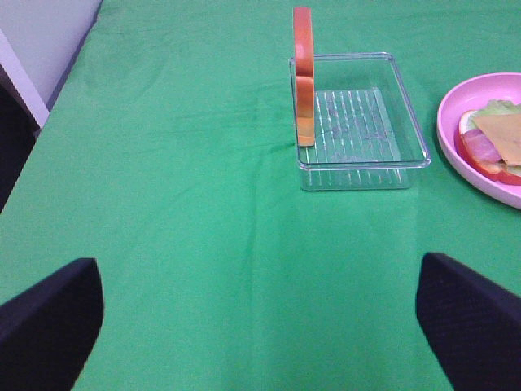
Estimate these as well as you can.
Panning which way, left or right, would bring the cheese at (x=501, y=129) through the centre of the view before it exits? Right.
Does the left side of the frame lie nearer to the cheese at (x=501, y=129) than the right side does? No.
